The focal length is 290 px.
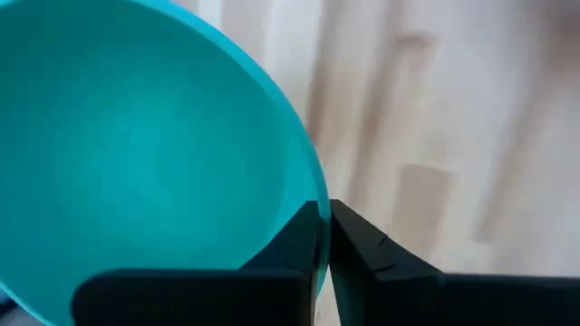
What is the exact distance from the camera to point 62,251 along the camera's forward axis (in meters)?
0.137

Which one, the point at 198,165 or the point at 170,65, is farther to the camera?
the point at 198,165

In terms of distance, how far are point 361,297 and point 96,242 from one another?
0.137 m

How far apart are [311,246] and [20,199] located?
0.455ft

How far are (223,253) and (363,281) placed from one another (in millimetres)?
96

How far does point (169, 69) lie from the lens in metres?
0.111

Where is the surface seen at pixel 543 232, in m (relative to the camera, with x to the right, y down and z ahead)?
(0.182, 0.048, 0.211)

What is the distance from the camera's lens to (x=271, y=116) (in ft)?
0.364

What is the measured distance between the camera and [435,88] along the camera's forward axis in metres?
0.225

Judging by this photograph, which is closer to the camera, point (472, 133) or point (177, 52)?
point (177, 52)

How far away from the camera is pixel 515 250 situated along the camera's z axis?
214mm

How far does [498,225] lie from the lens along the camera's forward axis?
22.8 cm

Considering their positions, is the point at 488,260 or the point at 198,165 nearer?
the point at 198,165

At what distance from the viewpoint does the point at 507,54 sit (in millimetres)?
207

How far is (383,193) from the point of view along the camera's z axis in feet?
0.829

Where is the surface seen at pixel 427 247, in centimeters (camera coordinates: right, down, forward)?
(11.9, 7.2, 25.8)

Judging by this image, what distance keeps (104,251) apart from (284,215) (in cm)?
9.3

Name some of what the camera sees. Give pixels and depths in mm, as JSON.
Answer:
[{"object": "green bowl", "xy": [136, 155], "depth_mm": 135}]
